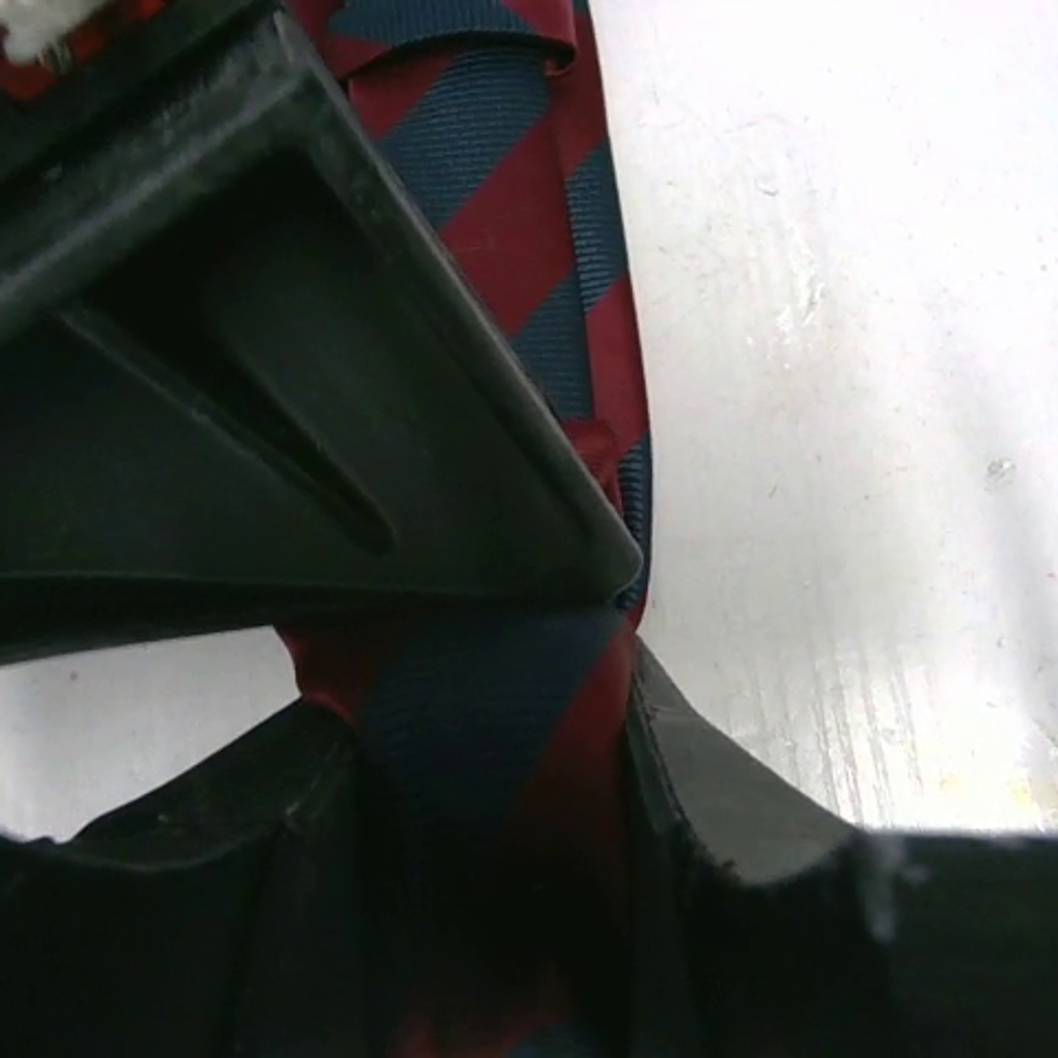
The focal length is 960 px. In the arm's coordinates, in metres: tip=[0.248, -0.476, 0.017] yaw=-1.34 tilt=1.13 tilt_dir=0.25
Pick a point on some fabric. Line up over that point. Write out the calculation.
Fabric: pixel (481, 693)
Spot straight below the gripper: (517, 649)
Error right in the picture ≈ -0.001 m
Error up in the picture ≈ -0.010 m
Picture right, in the arm's axes = (cos(yaw), sin(yaw)) = (cos(-1.34), sin(-1.34)) = (0.229, -0.973)
Picture up, in the arm's axes = (-sin(yaw), cos(yaw)) = (0.973, 0.229)
Move = error right × picture right + error up × picture up = -0.001 × (0.229, -0.973) + (-0.010) × (0.973, 0.229) = (-0.010, -0.001) m
New position = tip + move = (0.248, -0.476) + (-0.010, -0.001) = (0.238, -0.477) m
Length of the move = √((-0.010)² + (-0.001)²) = 0.010 m
Lined up before the move (within 0.02 m)? 0.010 < 0.02, so yes
